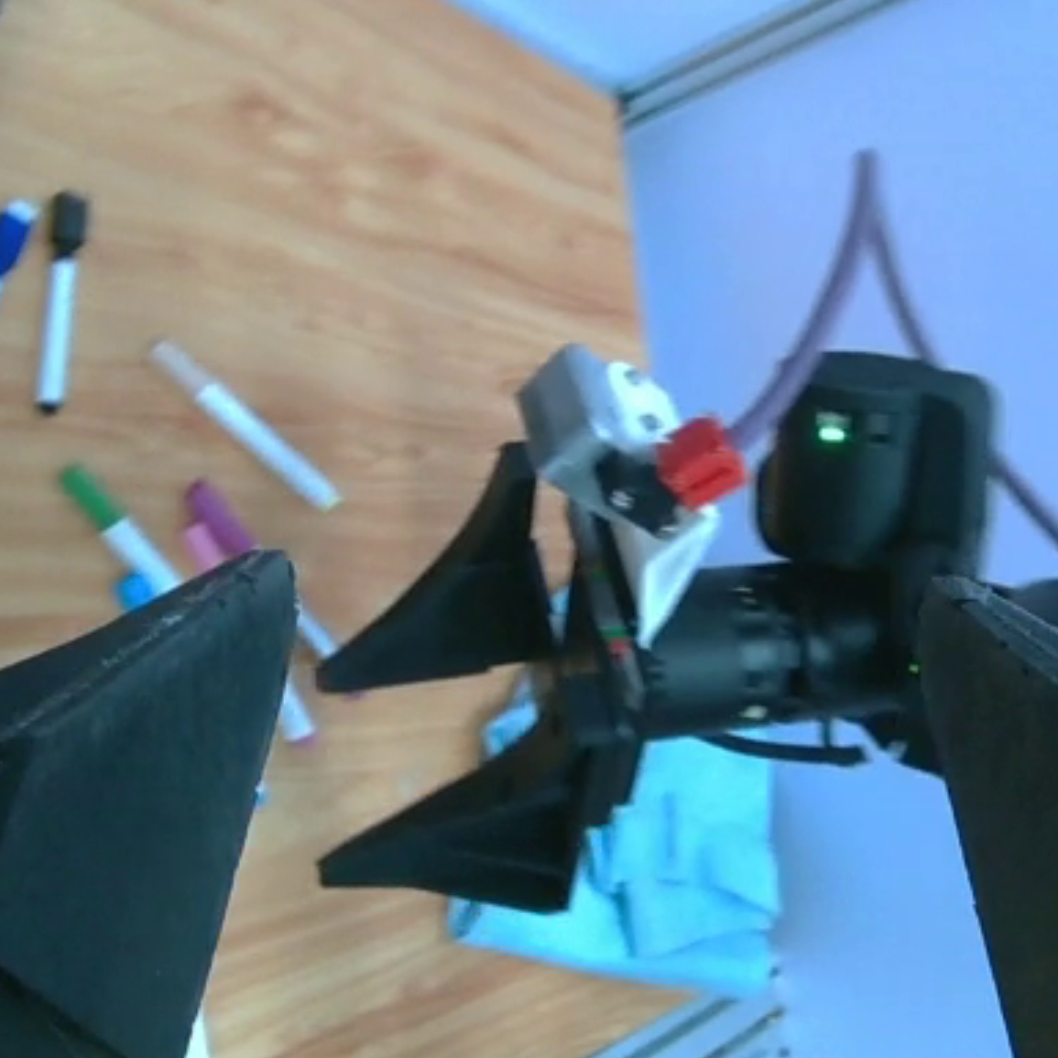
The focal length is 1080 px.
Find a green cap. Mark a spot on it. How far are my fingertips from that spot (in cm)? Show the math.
Where the fingertips would meet: at (602, 594), depth ~ 14.9 cm
Green cap: at (81, 485), depth ~ 46.4 cm
Forward = object depth - fingertip depth = 46.4 - 14.9 = 31.5 cm
Right of the fingertips ~ -22.8 cm
Down from the fingertips ~ -0.8 cm
Total distance = sqrt(forward**2 + right**2 + down**2) = sqrt(31.5**2 + (-22.8)**2 + (-0.8)**2) = 38.9 cm
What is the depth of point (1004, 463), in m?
0.76
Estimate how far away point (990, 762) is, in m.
0.12
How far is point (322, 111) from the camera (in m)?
0.64
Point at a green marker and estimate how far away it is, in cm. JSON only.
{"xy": [116, 531], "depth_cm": 47.2}
